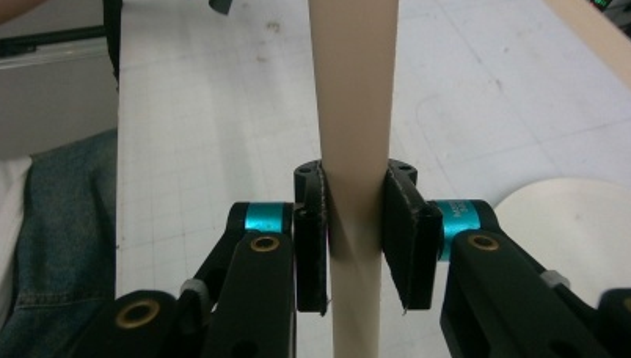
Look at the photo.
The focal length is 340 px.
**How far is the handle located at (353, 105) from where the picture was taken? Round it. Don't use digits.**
Eight centimetres

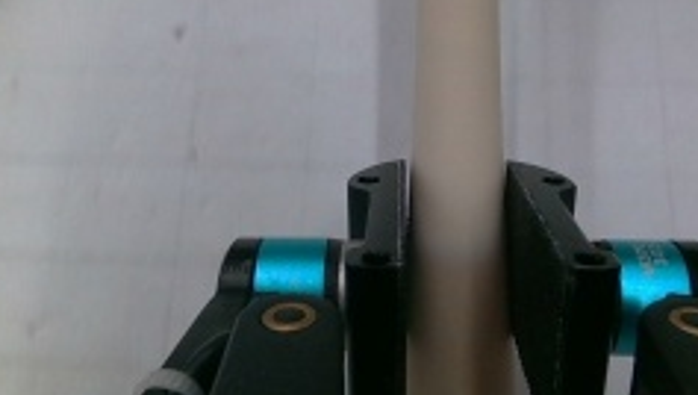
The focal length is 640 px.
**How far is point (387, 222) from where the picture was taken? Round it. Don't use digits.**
Eight centimetres

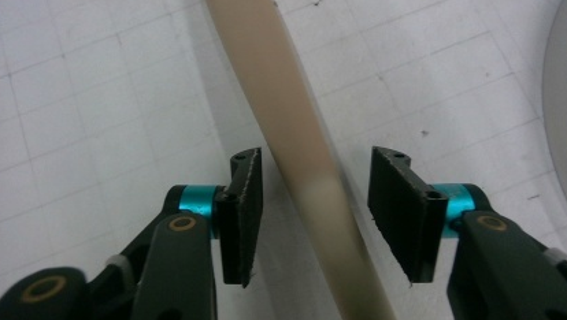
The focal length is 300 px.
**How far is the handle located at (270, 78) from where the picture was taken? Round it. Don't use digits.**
Nine centimetres

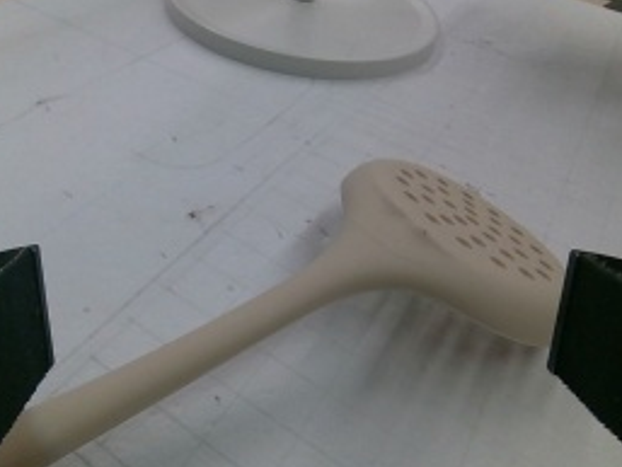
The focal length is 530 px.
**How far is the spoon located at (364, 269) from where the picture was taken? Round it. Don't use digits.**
Seventeen centimetres

